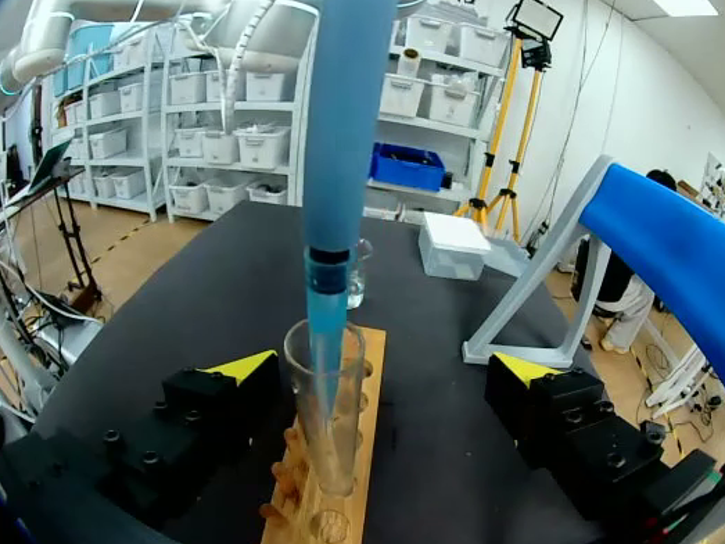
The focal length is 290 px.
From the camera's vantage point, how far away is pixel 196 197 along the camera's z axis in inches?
75.10

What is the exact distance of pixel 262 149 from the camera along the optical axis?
1.625 metres

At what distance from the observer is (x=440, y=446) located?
0.774 ft

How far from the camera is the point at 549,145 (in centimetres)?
186.0

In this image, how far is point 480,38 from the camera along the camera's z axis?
1162 mm

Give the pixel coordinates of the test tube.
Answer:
(320, 414)

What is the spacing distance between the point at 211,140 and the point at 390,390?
1995 mm

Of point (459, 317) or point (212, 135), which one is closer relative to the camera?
point (459, 317)

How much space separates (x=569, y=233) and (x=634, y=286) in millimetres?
1470

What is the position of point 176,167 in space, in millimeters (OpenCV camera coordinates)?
(-1638, -868, 2055)

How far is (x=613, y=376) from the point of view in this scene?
1.173 metres

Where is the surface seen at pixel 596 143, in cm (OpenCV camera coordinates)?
(203.2, -109.9, 175.8)

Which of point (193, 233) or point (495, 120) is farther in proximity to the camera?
point (193, 233)

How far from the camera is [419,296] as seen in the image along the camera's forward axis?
1.426 feet

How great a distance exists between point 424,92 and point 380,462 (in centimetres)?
177.7

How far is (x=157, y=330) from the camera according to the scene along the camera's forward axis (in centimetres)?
30.4

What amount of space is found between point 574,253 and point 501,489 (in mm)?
2773
